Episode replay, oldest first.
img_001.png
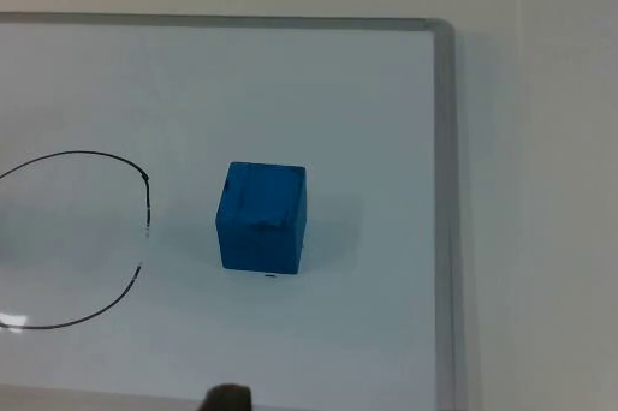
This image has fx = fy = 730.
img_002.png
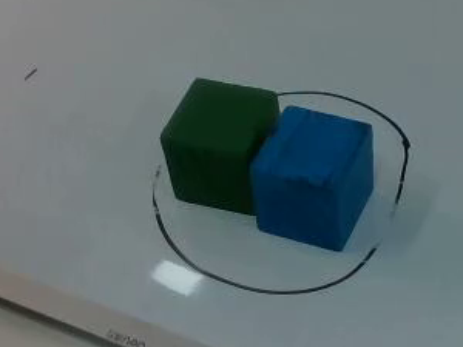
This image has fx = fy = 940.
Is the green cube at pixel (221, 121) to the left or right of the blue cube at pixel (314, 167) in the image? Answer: left
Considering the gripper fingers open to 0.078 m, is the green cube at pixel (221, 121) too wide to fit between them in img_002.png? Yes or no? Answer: no
